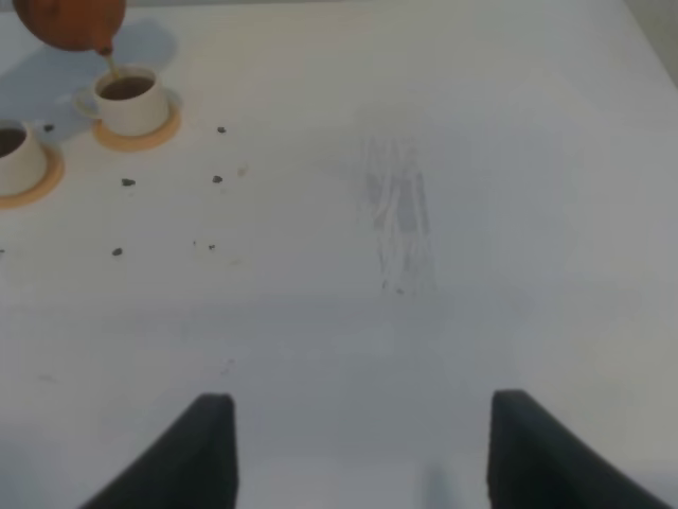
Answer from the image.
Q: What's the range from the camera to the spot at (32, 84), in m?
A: around 0.610 m
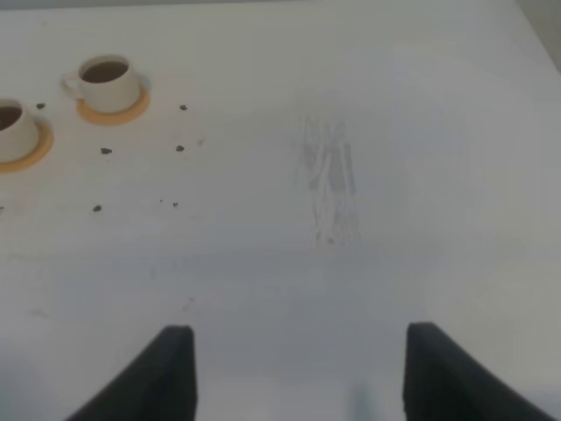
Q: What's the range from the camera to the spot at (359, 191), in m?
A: around 0.475 m
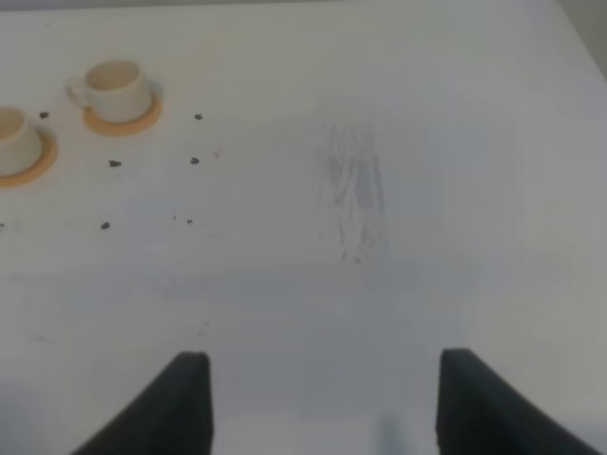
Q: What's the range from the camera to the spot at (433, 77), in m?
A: around 0.588 m
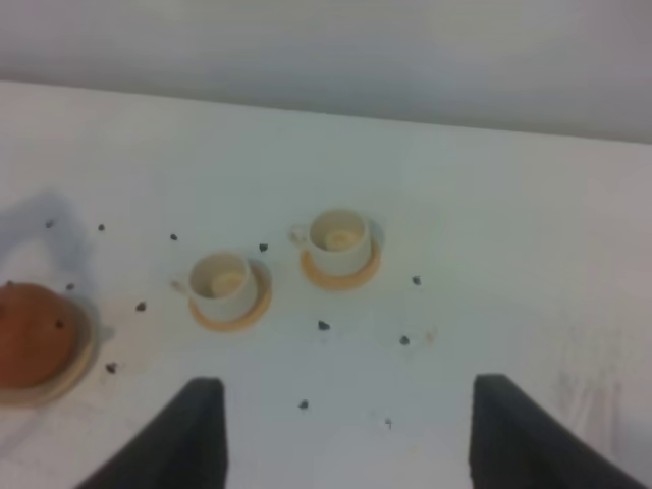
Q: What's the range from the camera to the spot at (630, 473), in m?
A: around 0.428 m
